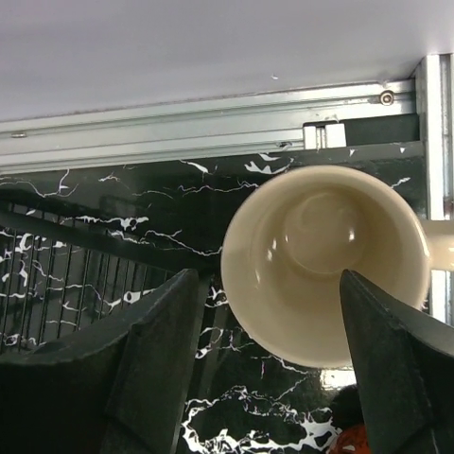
**Question:** If you sort the aluminium rail seen at <203, 124> and the upright cream-beige cup seen at <325, 256> by negative x ascending, which is at index 0, the aluminium rail seen at <203, 124> or the upright cream-beige cup seen at <325, 256>?
A. the aluminium rail
B. the upright cream-beige cup
**Answer:** B. the upright cream-beige cup

**Question:** If the upright cream-beige cup seen at <325, 256> is dragged toward the aluminium rail seen at <203, 124>, which side of the upright cream-beige cup seen at <325, 256> trails, left or right?
A. left
B. right
**Answer:** B. right

